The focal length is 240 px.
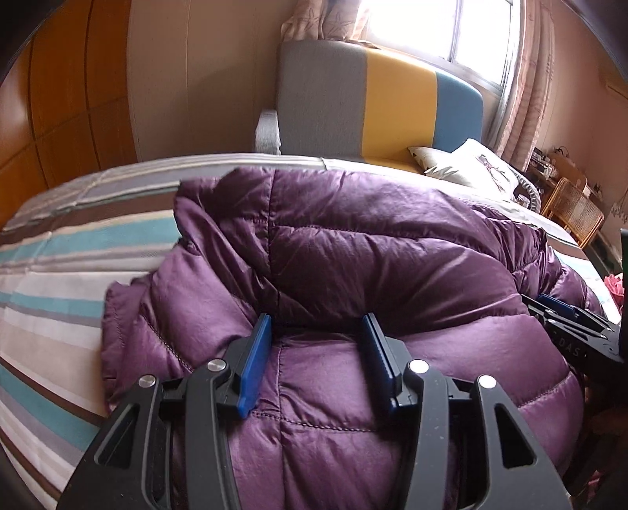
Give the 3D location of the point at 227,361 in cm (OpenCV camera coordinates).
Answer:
(-3.1, 3.6, 7.8)

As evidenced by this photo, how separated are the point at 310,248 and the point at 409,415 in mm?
85

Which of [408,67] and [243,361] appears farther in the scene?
[408,67]

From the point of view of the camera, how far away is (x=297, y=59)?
696 millimetres

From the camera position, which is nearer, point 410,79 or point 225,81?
point 410,79

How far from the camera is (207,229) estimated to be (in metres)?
0.128

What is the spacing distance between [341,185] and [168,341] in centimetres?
12.4

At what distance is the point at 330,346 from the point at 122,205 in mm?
315

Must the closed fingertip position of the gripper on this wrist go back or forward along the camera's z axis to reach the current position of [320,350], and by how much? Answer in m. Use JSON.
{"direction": "back", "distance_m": 0.025}

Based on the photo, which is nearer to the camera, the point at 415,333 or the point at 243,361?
the point at 243,361

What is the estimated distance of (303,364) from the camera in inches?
3.81

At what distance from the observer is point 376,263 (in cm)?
11.6

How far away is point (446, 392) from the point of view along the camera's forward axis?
0.192 ft

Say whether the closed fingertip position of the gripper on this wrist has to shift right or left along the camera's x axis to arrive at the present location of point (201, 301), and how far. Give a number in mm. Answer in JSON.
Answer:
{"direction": "left", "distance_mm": 51}

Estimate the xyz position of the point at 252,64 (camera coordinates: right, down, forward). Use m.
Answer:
(-0.295, -0.976, 0.861)

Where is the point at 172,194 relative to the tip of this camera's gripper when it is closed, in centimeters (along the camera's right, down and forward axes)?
(-17.5, -12.1, 12.7)

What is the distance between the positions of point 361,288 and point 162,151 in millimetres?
1491

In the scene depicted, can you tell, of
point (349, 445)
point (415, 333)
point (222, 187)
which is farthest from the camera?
point (222, 187)

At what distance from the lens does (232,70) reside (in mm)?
869

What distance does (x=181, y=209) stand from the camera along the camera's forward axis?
135 mm

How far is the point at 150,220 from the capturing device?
22.0 centimetres

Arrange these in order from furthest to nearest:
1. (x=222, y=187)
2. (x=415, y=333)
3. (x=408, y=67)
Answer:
(x=408, y=67) → (x=222, y=187) → (x=415, y=333)

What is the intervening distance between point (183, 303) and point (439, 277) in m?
0.126

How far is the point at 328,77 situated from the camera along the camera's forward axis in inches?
29.52

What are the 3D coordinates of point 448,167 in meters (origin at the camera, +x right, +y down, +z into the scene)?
(0.449, -0.315, 0.663)

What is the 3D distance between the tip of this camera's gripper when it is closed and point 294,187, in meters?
0.079
